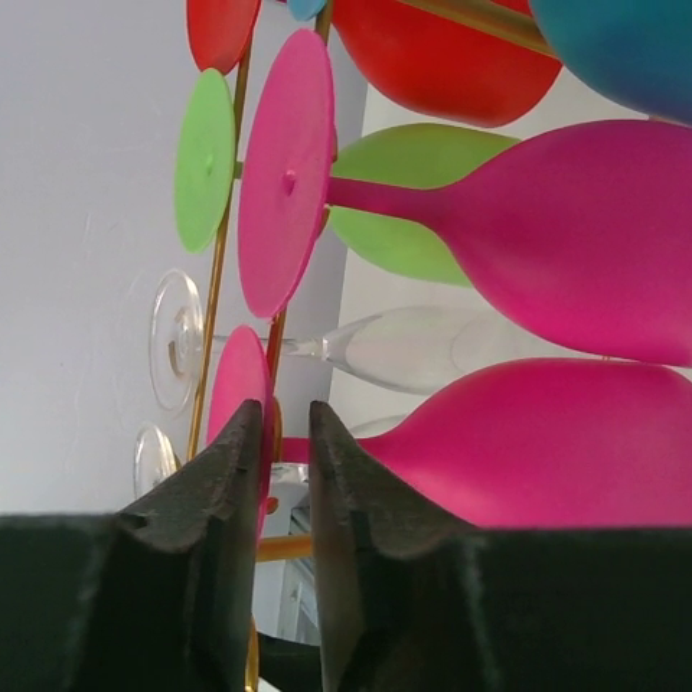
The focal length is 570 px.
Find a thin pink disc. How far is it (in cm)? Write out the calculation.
Pixel: (291, 143)
Endpoints: (261, 318), (310, 31)
Span in pixels = √((310 − 261)² + (318 − 31)²) = 291 px
Real span ≈ 7.3 cm
Depth = focal length × real span / span in pixels = 570 × 7.3 / 291 = 14.3 cm
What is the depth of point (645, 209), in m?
0.159
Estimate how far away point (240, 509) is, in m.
0.080
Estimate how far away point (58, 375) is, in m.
0.691
